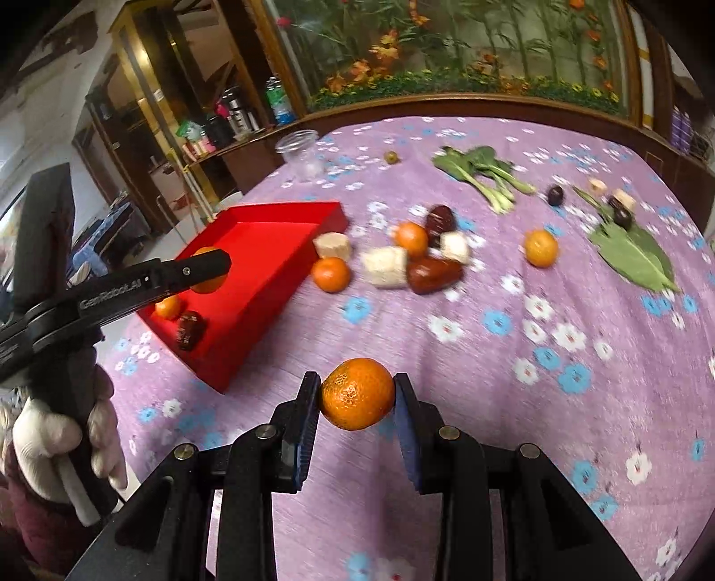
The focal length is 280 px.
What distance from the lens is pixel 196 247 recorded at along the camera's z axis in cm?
37.6

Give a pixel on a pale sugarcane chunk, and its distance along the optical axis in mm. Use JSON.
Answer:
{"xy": [332, 245], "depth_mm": 263}

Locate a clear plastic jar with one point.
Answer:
(300, 150)

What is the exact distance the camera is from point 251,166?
1457 millimetres

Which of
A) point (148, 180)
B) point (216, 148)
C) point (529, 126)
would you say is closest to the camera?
point (529, 126)

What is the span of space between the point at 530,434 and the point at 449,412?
0.184 feet

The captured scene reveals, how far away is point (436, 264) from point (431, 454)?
161 mm

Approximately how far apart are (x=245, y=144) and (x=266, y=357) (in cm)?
158.4

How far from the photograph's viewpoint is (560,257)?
202 mm

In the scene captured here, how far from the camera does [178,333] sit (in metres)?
0.248

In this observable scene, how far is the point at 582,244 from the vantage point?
0.202 metres

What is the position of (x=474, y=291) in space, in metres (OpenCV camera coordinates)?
(0.098, -0.014, 0.208)

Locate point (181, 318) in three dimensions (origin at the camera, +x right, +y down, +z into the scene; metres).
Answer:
(-0.185, 0.011, 0.255)

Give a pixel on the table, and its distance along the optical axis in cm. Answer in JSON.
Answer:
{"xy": [514, 367], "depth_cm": 15.9}

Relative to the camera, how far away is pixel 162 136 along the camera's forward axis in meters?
1.502

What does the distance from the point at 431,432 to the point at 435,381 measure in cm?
10.0

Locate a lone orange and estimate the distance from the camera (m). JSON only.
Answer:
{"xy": [541, 248], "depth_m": 0.188}

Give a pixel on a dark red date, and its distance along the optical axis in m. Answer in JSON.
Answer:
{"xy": [190, 330], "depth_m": 0.249}

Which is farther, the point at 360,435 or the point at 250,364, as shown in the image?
the point at 250,364

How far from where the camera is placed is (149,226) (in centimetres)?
290.4

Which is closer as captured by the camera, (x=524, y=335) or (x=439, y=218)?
(x=524, y=335)

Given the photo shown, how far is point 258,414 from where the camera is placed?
0.189 m

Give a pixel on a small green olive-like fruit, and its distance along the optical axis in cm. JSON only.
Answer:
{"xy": [391, 157], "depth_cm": 40.4}
